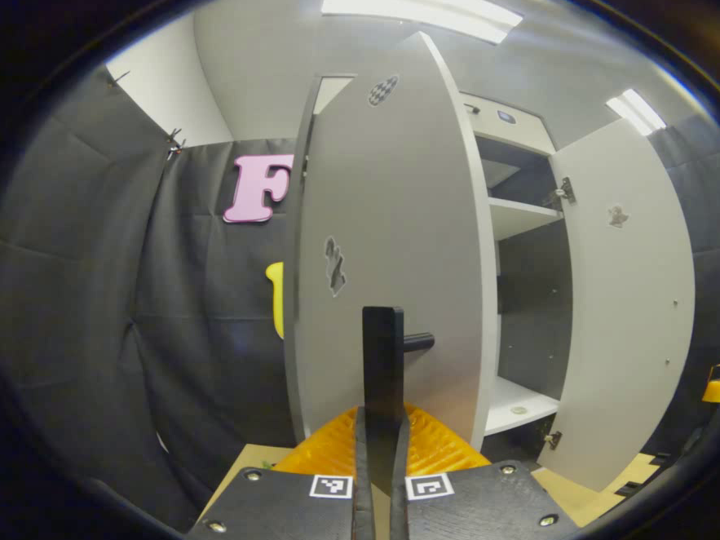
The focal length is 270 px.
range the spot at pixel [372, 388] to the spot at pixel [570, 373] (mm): 509
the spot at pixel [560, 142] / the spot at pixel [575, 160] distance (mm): 130
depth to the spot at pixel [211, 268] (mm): 838
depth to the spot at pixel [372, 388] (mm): 121
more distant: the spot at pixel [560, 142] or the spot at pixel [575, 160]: spot at pixel [560, 142]
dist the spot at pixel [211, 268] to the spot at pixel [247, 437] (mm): 775
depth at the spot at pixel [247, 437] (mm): 780
